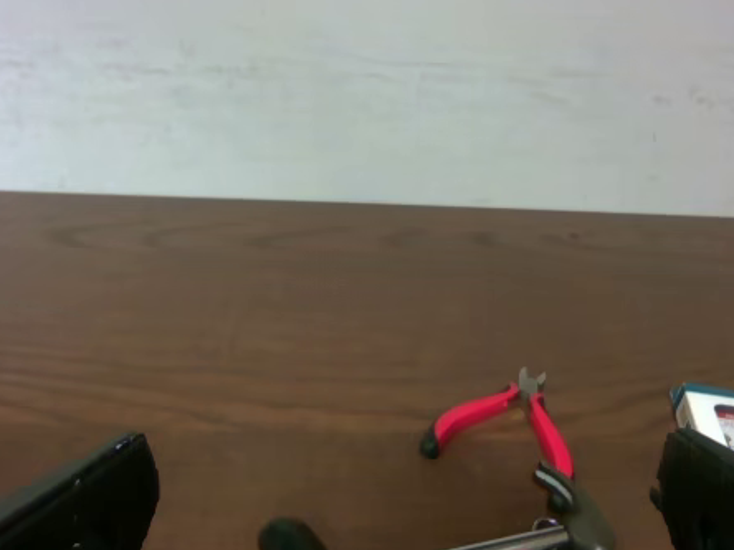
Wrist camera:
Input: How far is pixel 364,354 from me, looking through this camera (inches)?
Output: Around 15.2 inches
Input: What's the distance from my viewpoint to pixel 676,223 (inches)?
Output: Around 23.1 inches
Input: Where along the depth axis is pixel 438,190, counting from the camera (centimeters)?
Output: Around 59.4 centimeters
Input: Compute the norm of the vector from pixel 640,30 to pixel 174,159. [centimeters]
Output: Around 49.0 centimeters
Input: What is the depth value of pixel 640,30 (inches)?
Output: Around 19.4 inches
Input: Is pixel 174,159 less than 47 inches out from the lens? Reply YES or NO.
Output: YES
